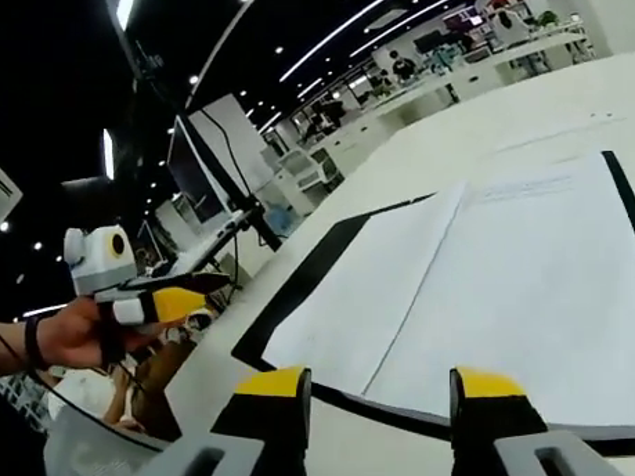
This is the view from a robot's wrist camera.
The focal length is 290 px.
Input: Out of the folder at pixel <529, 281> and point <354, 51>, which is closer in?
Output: the folder at pixel <529, 281>
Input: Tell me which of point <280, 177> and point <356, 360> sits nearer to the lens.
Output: point <356, 360>
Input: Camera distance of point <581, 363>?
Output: 9.4cm
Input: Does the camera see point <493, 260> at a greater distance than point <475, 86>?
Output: no
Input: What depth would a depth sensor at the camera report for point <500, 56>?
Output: 186.8cm
